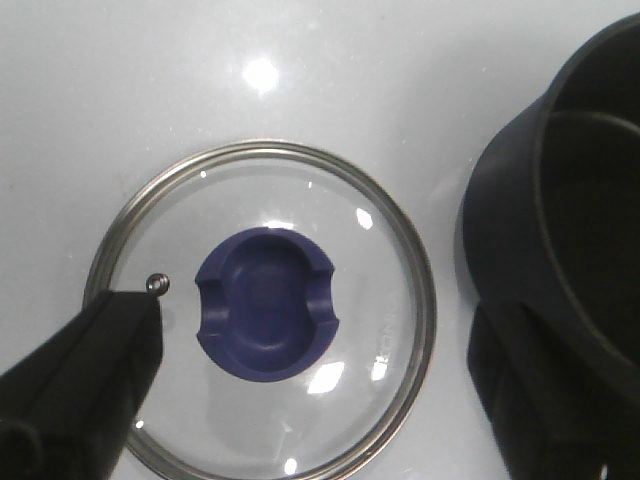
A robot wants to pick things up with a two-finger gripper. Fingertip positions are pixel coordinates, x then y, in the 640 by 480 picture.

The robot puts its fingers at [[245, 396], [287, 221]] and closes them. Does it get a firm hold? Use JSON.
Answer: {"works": true}

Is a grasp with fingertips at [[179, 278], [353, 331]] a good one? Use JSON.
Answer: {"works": true}

